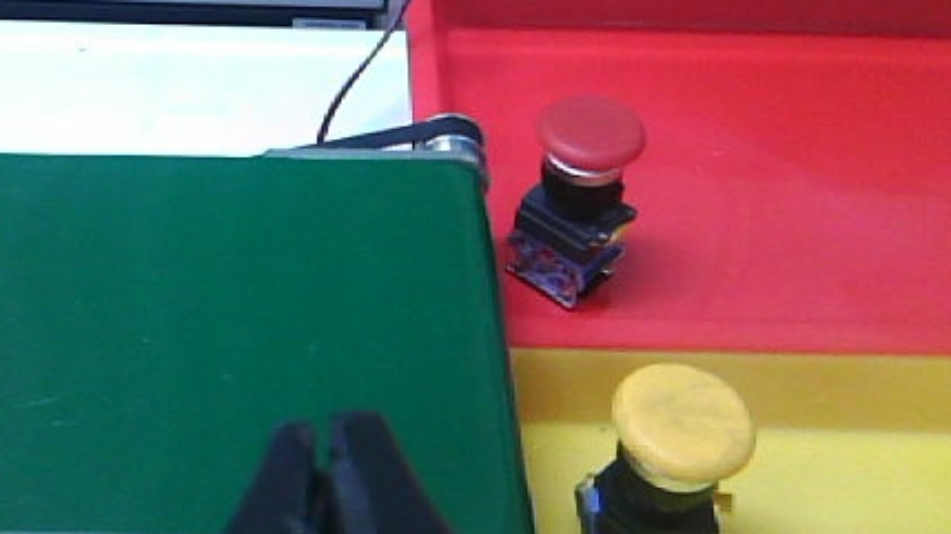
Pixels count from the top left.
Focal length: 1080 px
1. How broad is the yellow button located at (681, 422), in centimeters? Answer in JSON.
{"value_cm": 3.6}
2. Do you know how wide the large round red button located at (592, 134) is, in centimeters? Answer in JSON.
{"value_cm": 3.6}
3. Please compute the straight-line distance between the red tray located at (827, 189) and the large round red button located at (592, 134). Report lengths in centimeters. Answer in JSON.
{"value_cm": 15.9}
